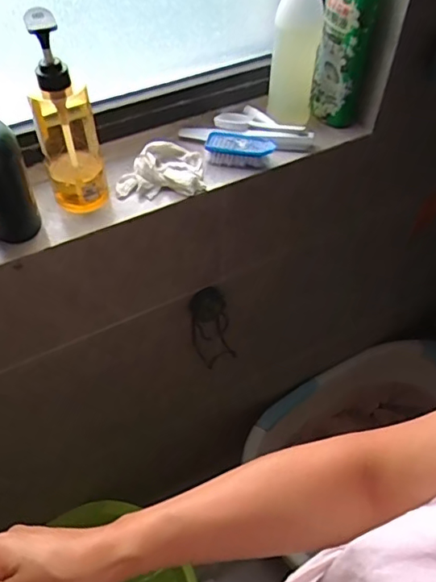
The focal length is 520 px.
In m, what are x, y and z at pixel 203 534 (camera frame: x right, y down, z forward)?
(-0.010, 0.170, 0.355)

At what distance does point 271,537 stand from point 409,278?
102.1cm

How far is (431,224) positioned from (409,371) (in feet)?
1.81

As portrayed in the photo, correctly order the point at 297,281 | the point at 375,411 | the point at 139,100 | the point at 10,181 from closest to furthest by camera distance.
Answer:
1. the point at 10,181
2. the point at 139,100
3. the point at 297,281
4. the point at 375,411

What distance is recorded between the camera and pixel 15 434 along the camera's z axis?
87.0 centimetres

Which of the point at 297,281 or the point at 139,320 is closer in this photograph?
the point at 139,320

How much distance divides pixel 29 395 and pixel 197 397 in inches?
17.10

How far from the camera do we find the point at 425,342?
1468 mm

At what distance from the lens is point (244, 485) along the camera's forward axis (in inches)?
14.72

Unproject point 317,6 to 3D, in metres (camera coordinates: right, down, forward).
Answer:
(0.128, -0.367, 0.692)

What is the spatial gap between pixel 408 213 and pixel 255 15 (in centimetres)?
48.9

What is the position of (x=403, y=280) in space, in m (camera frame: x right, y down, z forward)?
(0.451, -0.023, 1.275)

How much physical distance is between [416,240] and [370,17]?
1.837 ft

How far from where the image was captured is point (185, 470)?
1341 millimetres

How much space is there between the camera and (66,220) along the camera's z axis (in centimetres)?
67.1

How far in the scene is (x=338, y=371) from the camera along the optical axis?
1419 mm

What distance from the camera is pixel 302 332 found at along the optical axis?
123.5 centimetres

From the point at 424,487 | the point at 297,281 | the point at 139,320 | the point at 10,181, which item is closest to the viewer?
the point at 424,487

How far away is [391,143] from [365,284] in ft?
1.64

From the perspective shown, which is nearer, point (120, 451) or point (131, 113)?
point (131, 113)

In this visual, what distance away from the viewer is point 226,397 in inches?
49.05

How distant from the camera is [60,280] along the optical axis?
674 millimetres

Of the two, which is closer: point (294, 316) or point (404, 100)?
point (404, 100)
